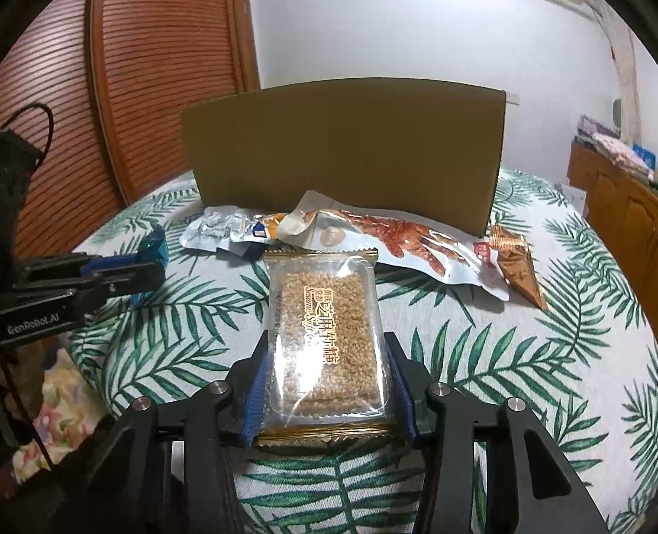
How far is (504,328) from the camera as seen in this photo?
12.7cm

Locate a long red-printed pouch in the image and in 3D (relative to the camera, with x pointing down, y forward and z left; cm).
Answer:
(400,242), at (-1.7, 17.5, -4.8)

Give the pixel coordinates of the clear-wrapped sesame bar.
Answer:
[327, 328]

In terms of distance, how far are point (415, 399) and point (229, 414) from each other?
0.057 metres

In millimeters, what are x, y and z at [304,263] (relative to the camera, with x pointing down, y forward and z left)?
(-2, 135, 12)

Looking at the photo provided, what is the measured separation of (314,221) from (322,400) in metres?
0.134

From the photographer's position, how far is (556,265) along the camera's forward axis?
0.162 metres

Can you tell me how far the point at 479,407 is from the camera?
6.5 cm

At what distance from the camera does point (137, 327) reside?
148mm

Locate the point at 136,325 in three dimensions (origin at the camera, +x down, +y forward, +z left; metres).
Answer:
(0.041, 0.149, 0.136)

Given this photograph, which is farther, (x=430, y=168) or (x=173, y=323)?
(x=430, y=168)

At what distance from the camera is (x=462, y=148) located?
16.2 cm

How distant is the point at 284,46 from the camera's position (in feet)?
5.159

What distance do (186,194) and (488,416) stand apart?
42.7cm

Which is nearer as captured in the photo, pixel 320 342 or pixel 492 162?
pixel 320 342

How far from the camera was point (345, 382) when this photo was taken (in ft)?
0.303

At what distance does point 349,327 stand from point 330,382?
0.026 meters

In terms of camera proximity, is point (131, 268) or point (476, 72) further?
point (476, 72)

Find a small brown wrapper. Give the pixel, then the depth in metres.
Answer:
(517, 263), 0.133 metres

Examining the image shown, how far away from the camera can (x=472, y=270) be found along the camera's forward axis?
0.151 m
